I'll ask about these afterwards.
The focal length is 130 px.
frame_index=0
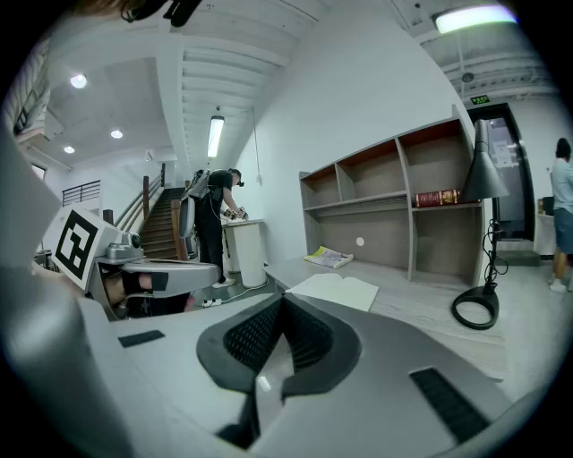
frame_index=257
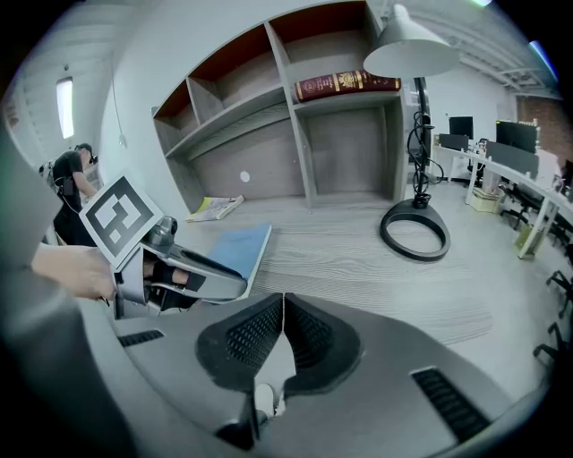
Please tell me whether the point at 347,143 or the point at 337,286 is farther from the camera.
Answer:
The point at 347,143
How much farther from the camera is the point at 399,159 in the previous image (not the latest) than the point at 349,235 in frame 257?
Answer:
0.2 meters
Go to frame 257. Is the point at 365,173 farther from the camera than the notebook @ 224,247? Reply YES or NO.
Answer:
YES
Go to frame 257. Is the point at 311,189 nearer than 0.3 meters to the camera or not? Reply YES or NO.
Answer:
NO
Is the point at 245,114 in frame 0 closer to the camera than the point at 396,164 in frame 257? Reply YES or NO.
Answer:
NO
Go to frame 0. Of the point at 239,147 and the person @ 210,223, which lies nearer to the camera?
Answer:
The person @ 210,223
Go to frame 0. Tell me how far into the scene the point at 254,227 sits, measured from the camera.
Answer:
1.5 meters
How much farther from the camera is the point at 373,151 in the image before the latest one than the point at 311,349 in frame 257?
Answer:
0.4 meters
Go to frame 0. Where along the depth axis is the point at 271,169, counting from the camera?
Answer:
1.6 meters
